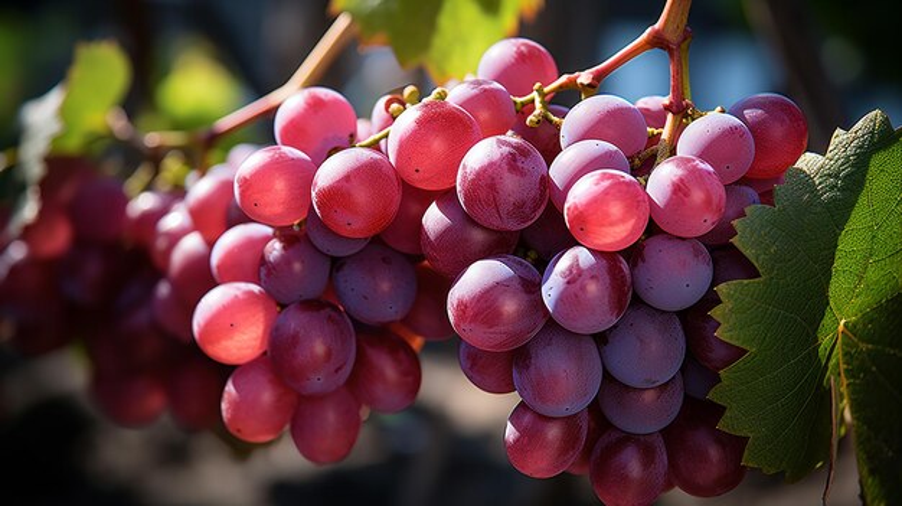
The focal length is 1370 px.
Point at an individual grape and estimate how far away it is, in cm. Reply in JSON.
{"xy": [497, 303], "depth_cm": 30.2}
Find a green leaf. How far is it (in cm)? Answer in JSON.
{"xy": [91, 94], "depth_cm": 46.9}
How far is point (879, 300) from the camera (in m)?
0.309
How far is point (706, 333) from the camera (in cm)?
31.1
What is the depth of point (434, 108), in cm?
31.8
